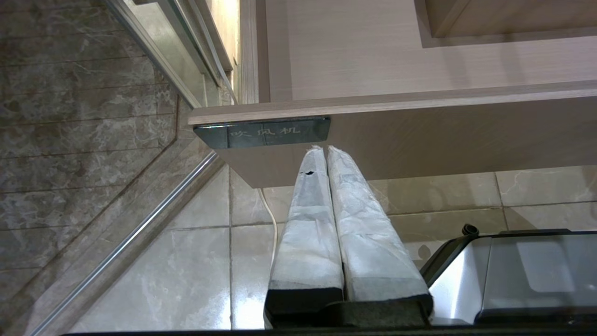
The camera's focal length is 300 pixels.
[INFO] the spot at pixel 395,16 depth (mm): 453
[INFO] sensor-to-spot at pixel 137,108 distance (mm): 678
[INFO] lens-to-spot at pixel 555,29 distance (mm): 442
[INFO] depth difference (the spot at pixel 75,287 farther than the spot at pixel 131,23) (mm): 272
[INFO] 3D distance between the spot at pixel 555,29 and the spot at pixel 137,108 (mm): 784
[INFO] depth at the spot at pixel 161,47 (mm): 383
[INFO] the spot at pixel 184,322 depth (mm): 586
